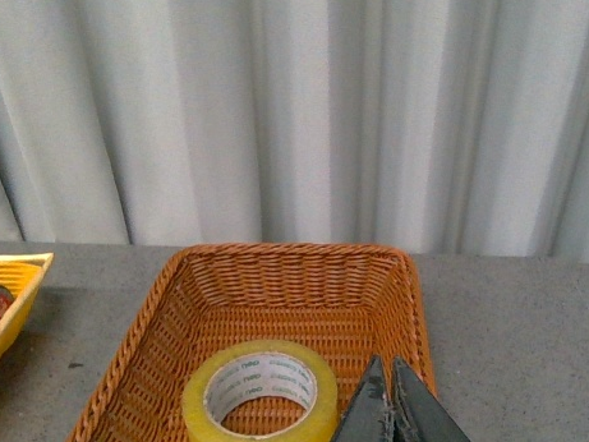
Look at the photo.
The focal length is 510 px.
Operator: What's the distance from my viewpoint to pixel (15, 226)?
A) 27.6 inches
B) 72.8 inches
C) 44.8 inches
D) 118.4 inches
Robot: A
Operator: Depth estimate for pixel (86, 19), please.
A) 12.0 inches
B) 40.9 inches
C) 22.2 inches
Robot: C
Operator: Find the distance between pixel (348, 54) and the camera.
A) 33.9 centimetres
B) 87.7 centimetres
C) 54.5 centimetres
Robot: C
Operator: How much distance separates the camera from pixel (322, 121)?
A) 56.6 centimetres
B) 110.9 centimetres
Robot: A
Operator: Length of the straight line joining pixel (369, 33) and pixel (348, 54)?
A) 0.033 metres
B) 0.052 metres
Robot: A
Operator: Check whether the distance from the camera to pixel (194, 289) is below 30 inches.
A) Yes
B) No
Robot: A
